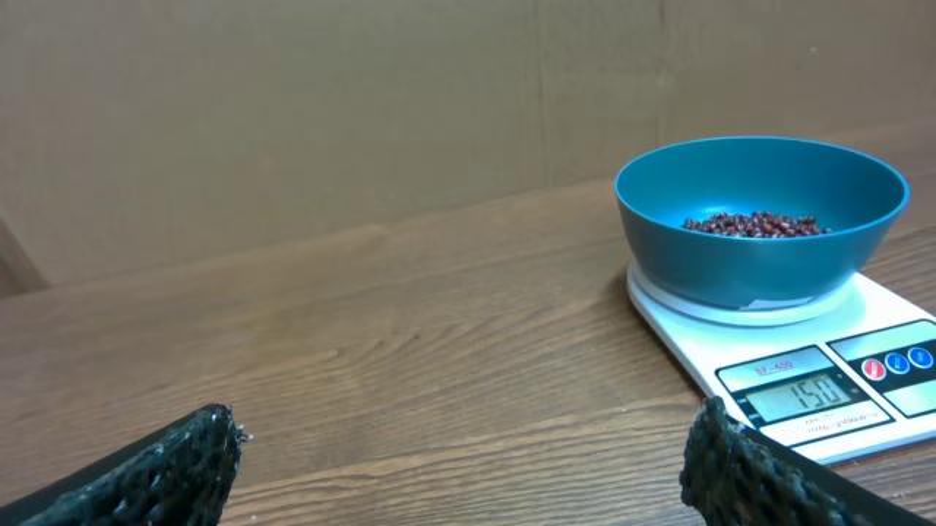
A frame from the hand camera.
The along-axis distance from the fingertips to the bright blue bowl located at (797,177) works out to 0.280 m.
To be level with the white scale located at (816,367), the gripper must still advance 0.151 m.
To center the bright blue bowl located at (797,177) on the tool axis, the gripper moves 0.249 m to the right and 0.026 m down.
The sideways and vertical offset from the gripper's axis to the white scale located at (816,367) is 0.204 m to the right and 0.104 m down.
